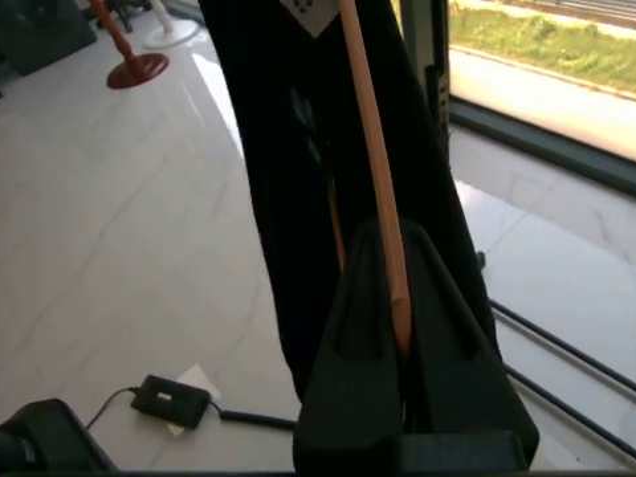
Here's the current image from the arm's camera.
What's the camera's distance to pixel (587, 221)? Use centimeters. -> 106 cm
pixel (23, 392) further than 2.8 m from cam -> no
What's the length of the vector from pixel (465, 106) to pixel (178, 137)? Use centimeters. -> 111 cm
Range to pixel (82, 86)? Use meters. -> 2.31 m
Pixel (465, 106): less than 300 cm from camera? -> yes
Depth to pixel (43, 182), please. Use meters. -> 1.84 m
